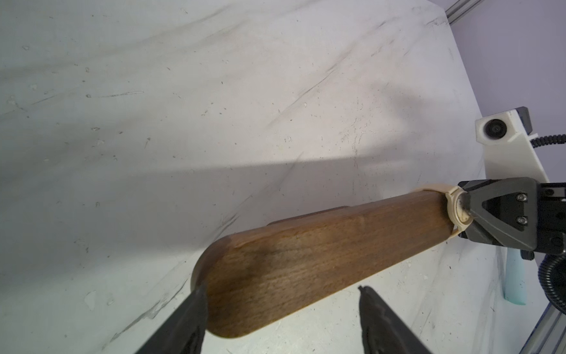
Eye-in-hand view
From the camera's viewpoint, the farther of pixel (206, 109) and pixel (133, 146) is pixel (206, 109).
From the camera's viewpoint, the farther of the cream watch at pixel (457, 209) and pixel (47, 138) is the cream watch at pixel (457, 209).
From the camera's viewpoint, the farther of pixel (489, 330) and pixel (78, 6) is pixel (489, 330).
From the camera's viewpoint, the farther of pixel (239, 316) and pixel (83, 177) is pixel (83, 177).
